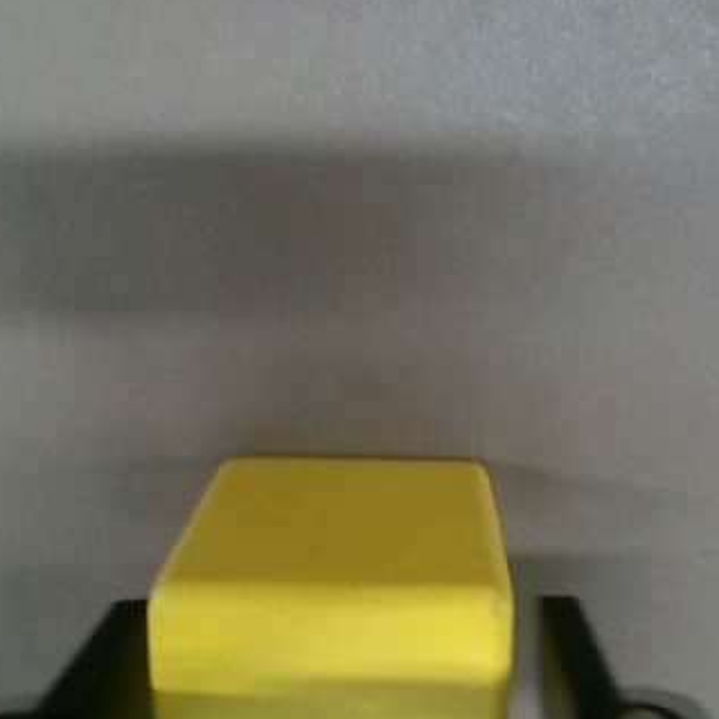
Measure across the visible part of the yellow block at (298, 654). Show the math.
True span ≈ 4.7 cm
Opposite edges: (152, 654), (510, 654)
Apparent span = 510 − 152 = 358 px
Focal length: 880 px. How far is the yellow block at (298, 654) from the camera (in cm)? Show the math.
Distance from the camera = focal length × true span ÷ apparent span = 880 × 4.7 ÷ 358 = 11.6 cm
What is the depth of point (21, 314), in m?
0.15
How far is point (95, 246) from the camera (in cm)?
14.7
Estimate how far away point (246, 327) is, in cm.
15.0
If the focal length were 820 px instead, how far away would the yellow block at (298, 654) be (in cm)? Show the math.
Distance from the camera = focal length × true span ÷ apparent span = 820 × 4.7 ÷ 358 = 10.8 cm
